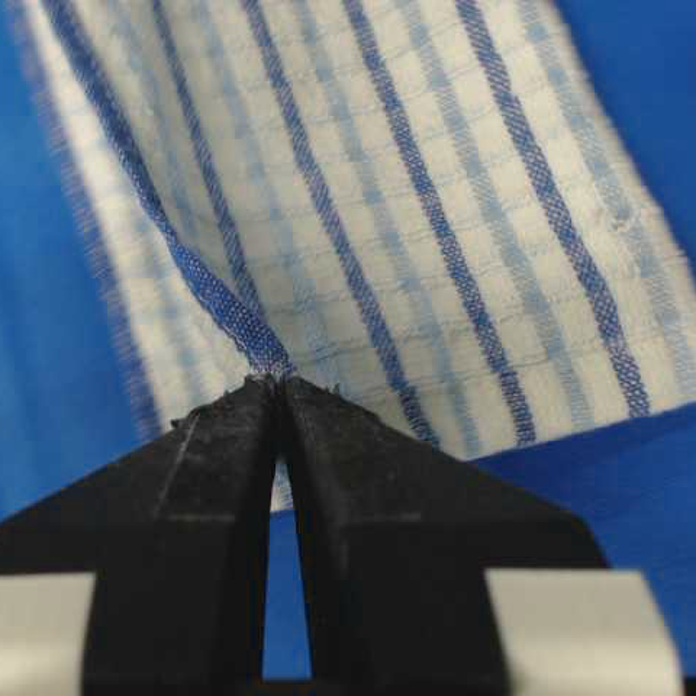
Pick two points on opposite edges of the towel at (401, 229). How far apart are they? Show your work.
True span ≈ 14.3 cm
Edges: (100, 229), (669, 229)
Apparent span = 669 - 100 = 569 px
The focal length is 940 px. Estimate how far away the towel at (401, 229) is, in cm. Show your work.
Distance from the camera = focal length × true span / apparent span = 940 × 14.3 / 569 = 23.6 cm
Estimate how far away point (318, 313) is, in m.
0.232
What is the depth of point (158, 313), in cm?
24.2
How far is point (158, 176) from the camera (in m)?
0.242
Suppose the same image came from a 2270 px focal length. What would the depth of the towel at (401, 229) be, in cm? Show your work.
Distance from the camera = focal length × true span / apparent span = 2270 × 14.3 / 569 = 57.0 cm
